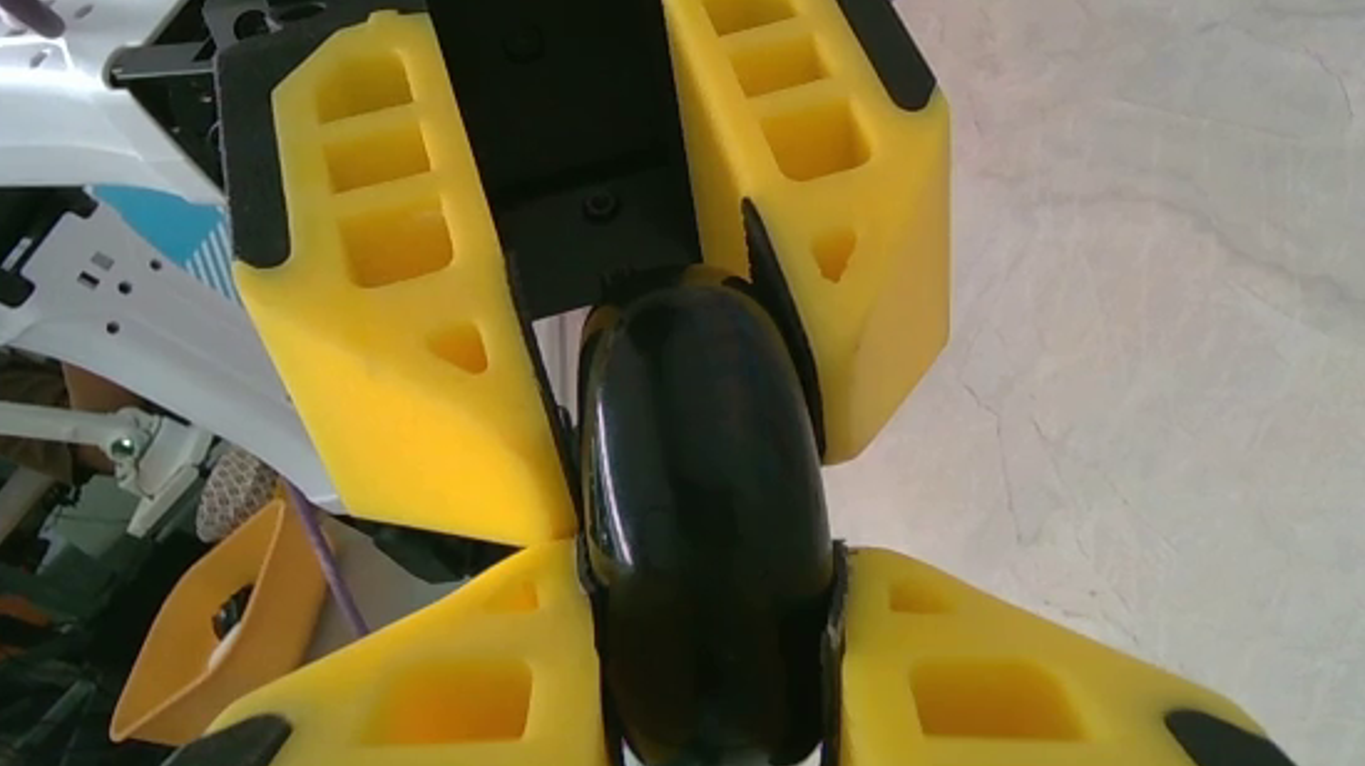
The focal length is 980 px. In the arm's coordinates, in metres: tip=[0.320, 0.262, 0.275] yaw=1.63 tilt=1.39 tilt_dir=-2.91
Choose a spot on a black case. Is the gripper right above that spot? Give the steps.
Black case: at (699, 560)
Spot straight below the gripper: (722, 608)
Offset right in the image ≈ 0.013 m, ignoring height (the point only appears left of the landing spot because of the viewpoint)
Offset up in the image ≈ -0.008 m, ignoring height (the point only appears above the landing spot because of the viewpoint)
Image right, in the arm's axes = (cos(yaw), sin(yaw)) = (cos(1.63), sin(1.63)) = (-0.059, 0.998)
Image up, in the arm's axes = (-sin(yaw), cos(yaw)) = (-0.998, -0.059)
Move = offset right · image right + offset up · image up = 0.013 · (-0.059, 0.998) + (-0.008) · (-0.998, -0.059) = (0.007, 0.013) m
Target = tip + move = (0.320, 0.262) + (0.007, 0.013) = (0.327, 0.275) m
Distance to move = √(0.007² + 0.013²) = 0.015 m
Lined up (within 0.02 m)? 0.015 < 0.02, so yes
